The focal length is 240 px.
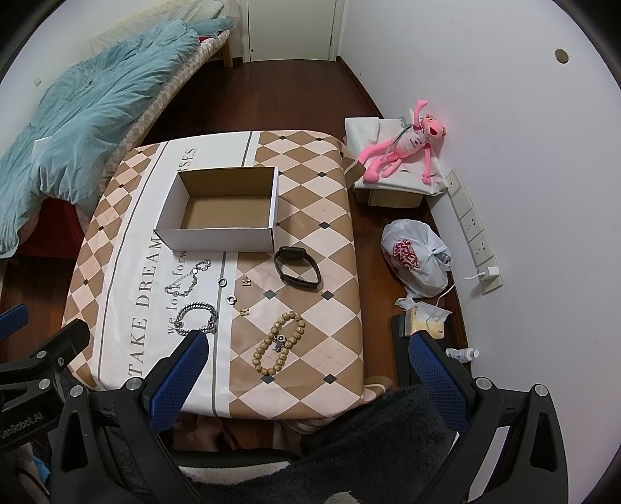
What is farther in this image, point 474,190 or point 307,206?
point 474,190

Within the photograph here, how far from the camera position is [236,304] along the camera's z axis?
33.1 centimetres

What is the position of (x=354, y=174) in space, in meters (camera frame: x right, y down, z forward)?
(0.118, -0.232, 0.583)

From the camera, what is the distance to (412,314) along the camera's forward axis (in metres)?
0.716

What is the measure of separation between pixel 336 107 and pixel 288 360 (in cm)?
157.0

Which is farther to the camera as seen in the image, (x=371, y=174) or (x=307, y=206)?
(x=371, y=174)

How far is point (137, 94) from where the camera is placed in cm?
48.4

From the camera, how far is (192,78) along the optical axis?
1527mm

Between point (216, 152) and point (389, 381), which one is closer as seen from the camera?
point (389, 381)

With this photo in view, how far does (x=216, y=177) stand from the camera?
1.190 feet

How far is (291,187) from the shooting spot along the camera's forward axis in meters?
0.425

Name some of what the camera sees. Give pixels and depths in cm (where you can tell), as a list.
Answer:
- bench (311, 217): 40.0 cm
- empty cardboard box (223, 209): 39.4 cm
- black band (298, 266)
- bead bracelet (280, 347)

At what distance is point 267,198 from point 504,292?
675 mm

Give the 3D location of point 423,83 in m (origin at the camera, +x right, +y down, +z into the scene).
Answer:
(0.485, -0.764, 0.706)

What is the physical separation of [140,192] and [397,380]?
2.949 ft

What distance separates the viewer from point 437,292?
75.9cm

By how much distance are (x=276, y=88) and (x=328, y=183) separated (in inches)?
60.06

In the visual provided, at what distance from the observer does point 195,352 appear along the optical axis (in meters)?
0.095
